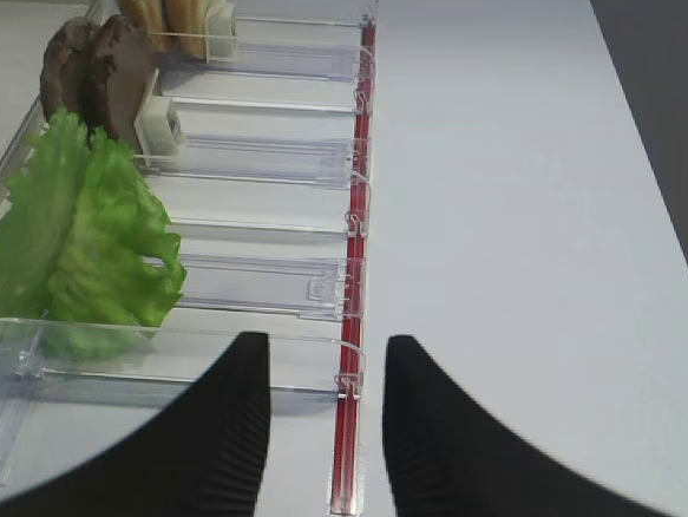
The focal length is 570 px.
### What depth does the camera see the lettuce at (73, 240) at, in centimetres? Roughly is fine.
22 centimetres

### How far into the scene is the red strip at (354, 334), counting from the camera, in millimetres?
256 millimetres

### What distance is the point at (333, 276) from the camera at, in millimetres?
276 millimetres

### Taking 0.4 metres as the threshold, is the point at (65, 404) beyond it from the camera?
No

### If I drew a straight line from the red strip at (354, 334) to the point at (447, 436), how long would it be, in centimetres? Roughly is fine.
18 centimetres

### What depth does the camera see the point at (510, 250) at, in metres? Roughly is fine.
0.28 metres

